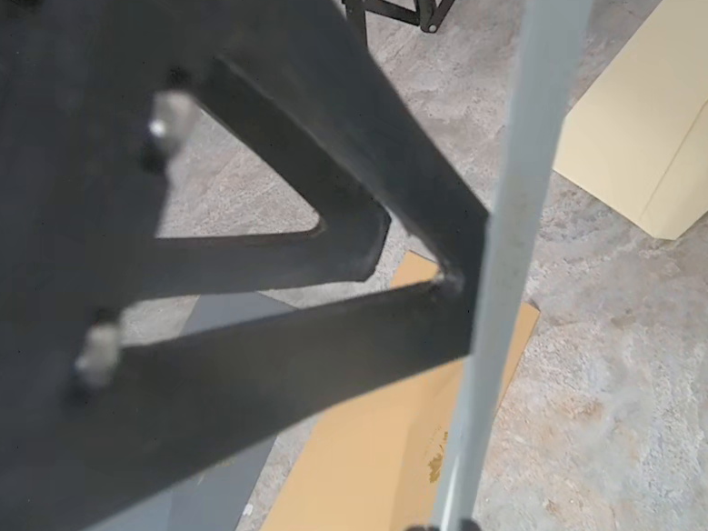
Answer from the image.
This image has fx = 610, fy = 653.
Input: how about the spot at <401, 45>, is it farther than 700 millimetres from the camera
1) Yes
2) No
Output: 2)
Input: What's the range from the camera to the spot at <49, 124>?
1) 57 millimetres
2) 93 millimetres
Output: 1)
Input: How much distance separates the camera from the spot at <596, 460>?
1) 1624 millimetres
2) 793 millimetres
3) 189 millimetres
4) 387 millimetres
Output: 4)
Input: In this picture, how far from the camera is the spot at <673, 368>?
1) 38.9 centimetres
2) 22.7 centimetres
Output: 1)
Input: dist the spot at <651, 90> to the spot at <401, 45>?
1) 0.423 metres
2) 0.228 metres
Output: 2)
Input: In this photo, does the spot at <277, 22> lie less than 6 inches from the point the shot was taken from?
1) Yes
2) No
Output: 1)
